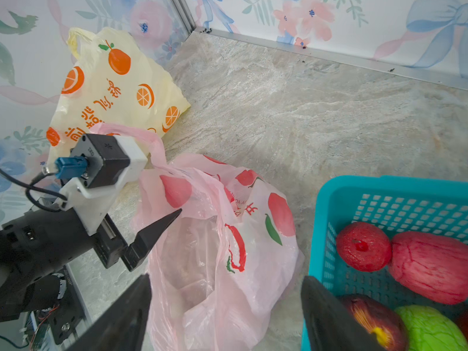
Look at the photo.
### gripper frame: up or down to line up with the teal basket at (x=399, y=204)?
Down

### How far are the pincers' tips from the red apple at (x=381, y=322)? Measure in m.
0.206 m

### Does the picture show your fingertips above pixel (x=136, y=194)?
No

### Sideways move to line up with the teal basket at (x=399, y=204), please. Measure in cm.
19.7 cm right

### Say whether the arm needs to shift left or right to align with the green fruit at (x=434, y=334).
Right

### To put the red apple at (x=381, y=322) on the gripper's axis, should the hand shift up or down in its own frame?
Down

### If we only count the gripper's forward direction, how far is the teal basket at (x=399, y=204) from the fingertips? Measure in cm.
13.3 cm

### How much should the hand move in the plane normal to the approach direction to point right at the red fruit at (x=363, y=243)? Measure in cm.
16.8 cm right and 9.9 cm down

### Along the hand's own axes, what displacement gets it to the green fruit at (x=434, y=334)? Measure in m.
0.203 m right, 0.135 m down and 0.050 m forward

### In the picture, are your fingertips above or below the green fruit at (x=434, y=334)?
Above

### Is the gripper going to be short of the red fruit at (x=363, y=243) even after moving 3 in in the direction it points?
Yes

